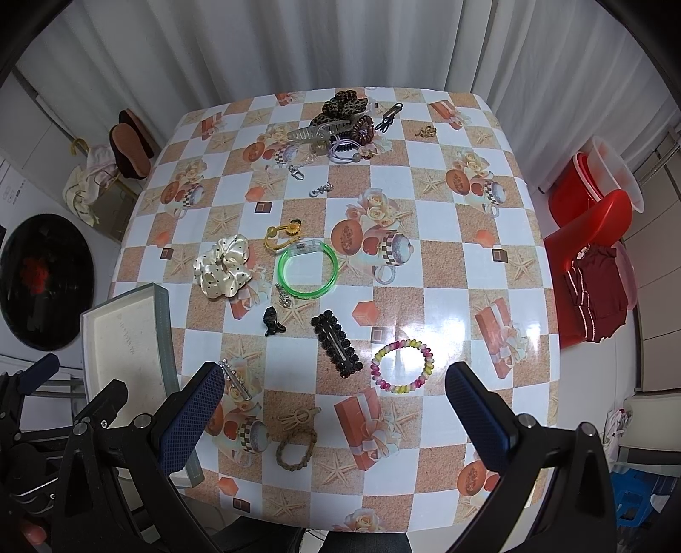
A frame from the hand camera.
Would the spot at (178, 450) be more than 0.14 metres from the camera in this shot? No
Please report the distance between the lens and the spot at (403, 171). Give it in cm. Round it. Close to 37 centimetres.
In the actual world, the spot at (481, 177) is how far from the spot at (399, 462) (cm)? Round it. That's roughly 44 centimetres.
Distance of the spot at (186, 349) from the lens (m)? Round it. 0.32 metres from the camera.
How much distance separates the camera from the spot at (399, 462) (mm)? Looks like 257 millimetres.
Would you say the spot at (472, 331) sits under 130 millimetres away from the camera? No
